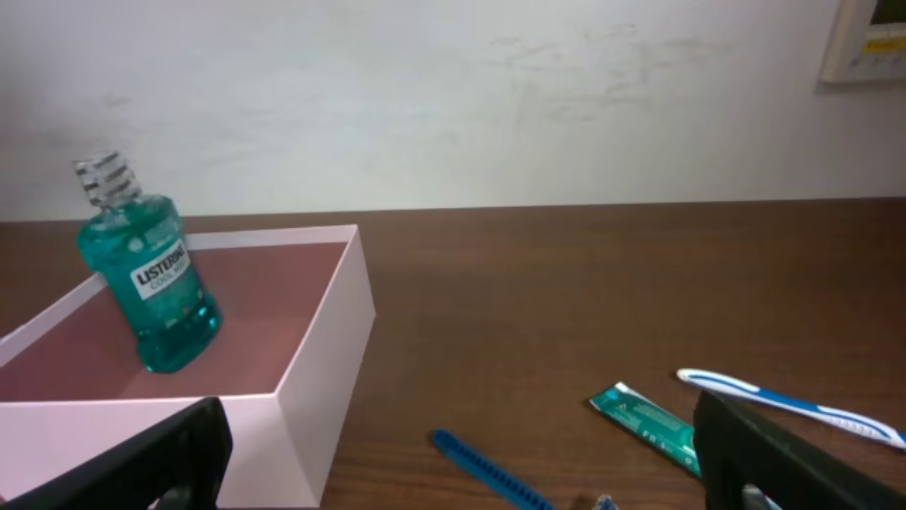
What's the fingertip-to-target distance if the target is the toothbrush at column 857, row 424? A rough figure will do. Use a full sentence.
The toothbrush at column 857, row 424 is located 31 cm from the end effector's fingertips.
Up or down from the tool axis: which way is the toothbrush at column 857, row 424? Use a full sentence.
In the end effector's frame, the vertical direction toward the toothbrush at column 857, row 424 is down.
